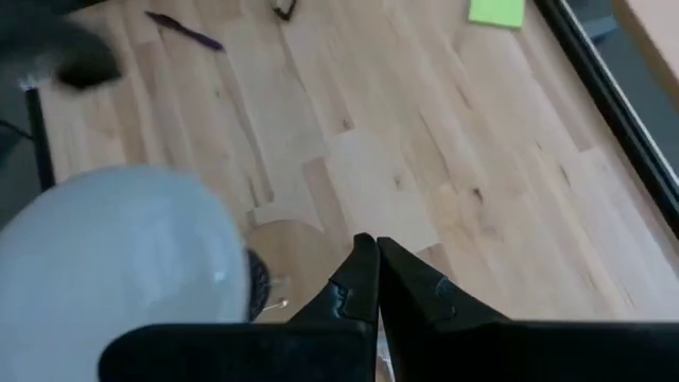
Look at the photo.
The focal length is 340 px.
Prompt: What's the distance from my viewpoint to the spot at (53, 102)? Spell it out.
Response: nineteen inches

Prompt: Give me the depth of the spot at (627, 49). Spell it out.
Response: twenty inches

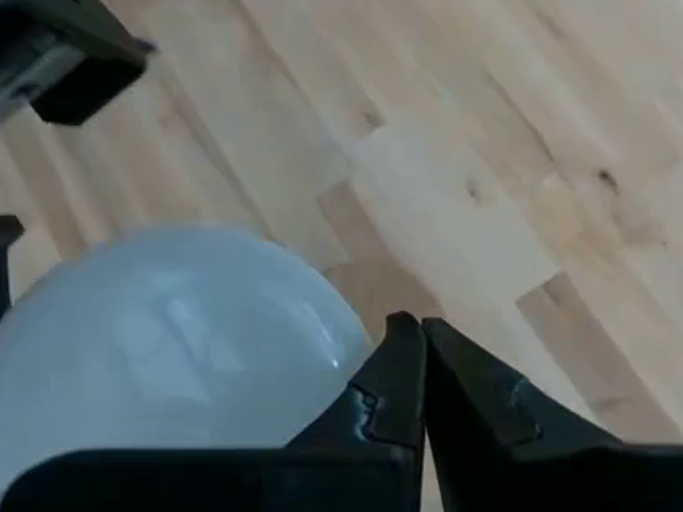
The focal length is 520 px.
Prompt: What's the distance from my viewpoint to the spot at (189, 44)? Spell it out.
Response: nineteen inches

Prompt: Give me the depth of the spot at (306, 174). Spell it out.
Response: seventeen inches

